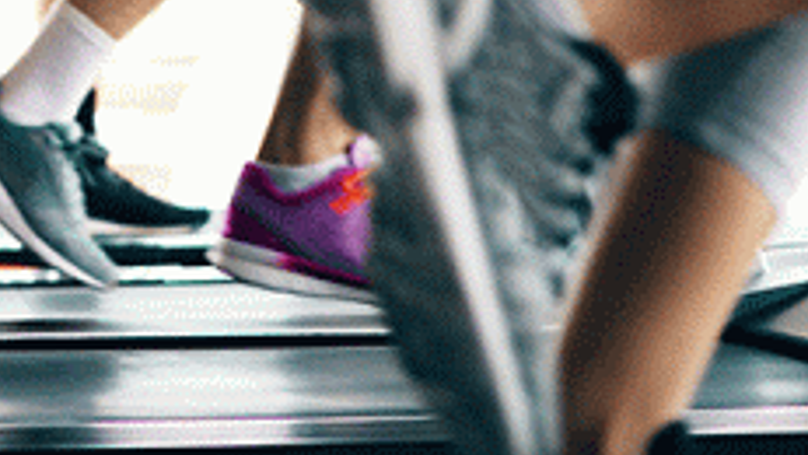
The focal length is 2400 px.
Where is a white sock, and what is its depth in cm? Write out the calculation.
Position in the image: (54, 71)
Edge pixels: (15, 120), (92, 22)
Size in pixels = √((92 − 15)² + (120 − 22)²) = 125 px
Actual size ≈ 14.0 cm
Distance = focal length × actual size / size in pixels = 2400 × 14.0 / 125 = 268.8 cm
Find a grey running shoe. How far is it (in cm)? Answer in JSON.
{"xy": [22, 180], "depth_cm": 257.7}
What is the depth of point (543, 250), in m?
1.421
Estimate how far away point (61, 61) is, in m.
2.709
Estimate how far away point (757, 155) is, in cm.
154.2
